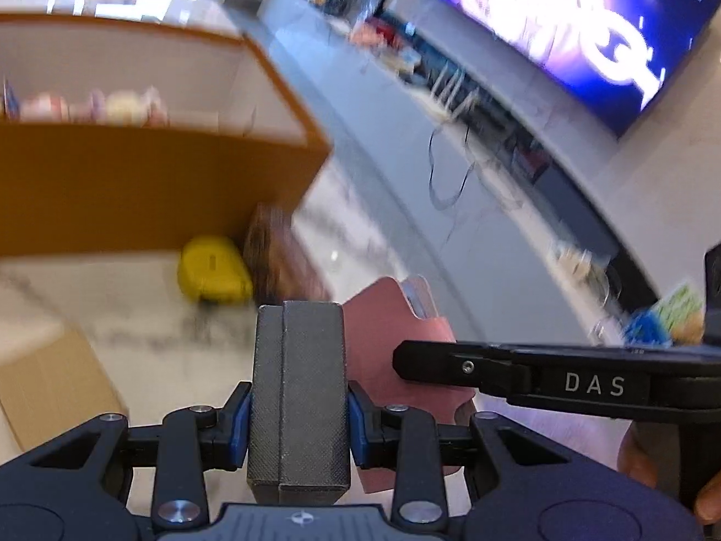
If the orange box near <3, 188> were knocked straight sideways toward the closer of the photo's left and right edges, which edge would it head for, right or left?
Left
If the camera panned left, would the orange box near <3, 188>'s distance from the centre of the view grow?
No
